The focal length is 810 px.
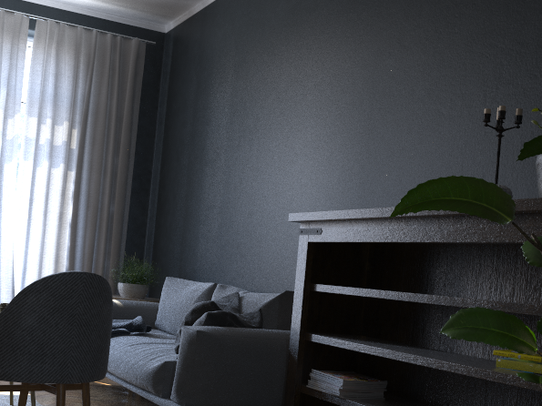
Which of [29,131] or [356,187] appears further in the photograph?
[29,131]

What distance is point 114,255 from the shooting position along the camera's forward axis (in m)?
6.76

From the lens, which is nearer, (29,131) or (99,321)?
(99,321)

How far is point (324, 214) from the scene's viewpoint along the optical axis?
3574 millimetres

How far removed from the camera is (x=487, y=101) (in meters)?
3.44

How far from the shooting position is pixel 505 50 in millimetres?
3390

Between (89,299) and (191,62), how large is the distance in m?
3.74

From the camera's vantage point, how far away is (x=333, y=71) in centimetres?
460

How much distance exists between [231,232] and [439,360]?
282 centimetres

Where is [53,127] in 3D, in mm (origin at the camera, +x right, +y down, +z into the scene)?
(-1771, -609, 6587)

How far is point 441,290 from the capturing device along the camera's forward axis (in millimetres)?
3465

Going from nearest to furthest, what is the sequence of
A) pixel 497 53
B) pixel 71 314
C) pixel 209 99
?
1. pixel 71 314
2. pixel 497 53
3. pixel 209 99

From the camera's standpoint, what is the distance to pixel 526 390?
117 inches

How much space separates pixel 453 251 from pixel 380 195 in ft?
2.27

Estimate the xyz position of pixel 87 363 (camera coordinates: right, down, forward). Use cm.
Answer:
(-75, 66, 326)

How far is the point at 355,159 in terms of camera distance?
4.28 metres

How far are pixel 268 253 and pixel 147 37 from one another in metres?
3.01

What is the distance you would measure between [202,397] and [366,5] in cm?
222

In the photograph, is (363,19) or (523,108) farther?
(363,19)

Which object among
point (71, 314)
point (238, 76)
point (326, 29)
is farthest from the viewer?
point (238, 76)

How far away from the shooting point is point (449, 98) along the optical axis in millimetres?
3663

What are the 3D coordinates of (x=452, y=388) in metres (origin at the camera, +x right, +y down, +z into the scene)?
(0.75, 0.77, 3.32)

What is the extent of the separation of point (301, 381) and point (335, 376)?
32 cm
